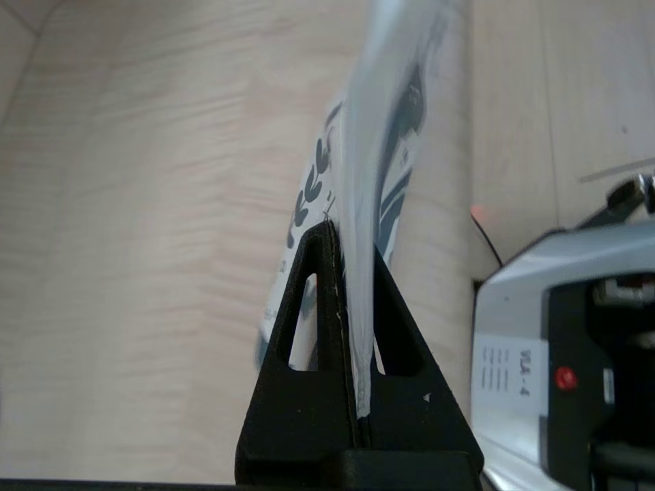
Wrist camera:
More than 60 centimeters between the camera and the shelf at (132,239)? Nope.
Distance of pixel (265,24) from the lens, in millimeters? 299 millimeters.
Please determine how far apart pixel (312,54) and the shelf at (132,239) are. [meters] 0.158 meters.
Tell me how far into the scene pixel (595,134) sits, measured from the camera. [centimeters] 96.9 centimeters.
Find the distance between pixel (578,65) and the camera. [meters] 1.041 meters.
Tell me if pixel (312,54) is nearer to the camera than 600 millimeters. Yep.
